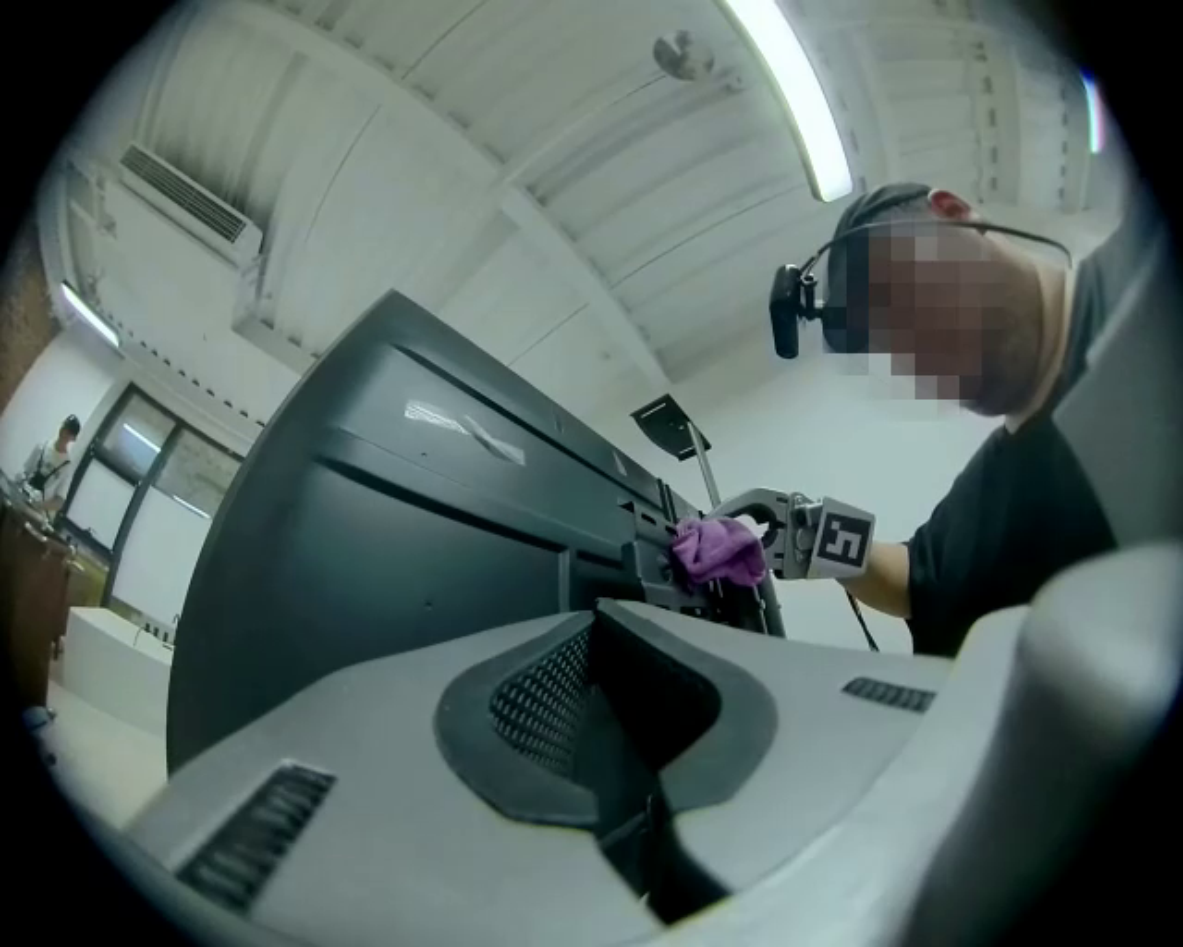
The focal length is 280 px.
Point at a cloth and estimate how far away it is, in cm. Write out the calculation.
Position in the image: (714, 548)
Endpoints: (718, 518), (718, 578)
Span in the image = 578 - 518 = 60 px
Physical span ~ 6.6 cm
Distance from the camera = focal length * physical span / span in the image = 280 * 6.6 / 60 = 30.8 cm
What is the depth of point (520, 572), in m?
0.244
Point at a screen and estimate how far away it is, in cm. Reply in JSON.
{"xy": [368, 537], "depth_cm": 15.8}
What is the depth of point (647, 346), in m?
1.619
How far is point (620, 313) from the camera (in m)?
1.404
